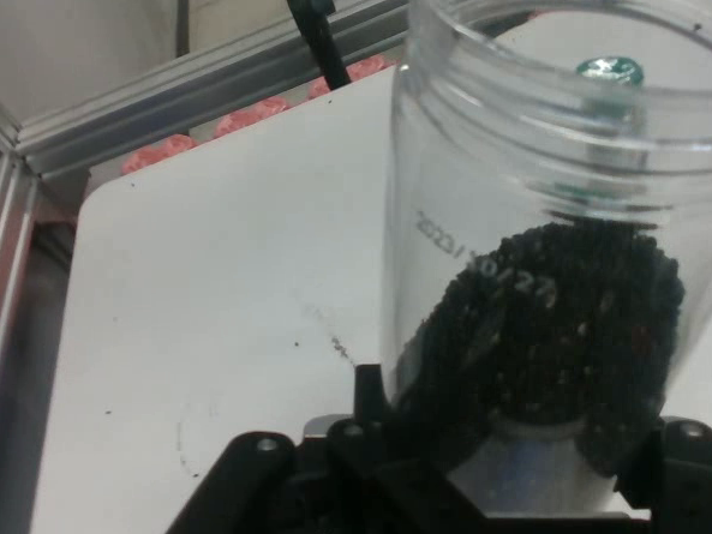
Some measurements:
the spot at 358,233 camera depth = 52.5 centimetres
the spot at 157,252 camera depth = 58.9 centimetres
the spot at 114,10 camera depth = 157.6 centimetres
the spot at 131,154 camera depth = 90.1 centimetres
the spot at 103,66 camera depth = 140.3 centimetres
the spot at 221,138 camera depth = 66.1 centimetres
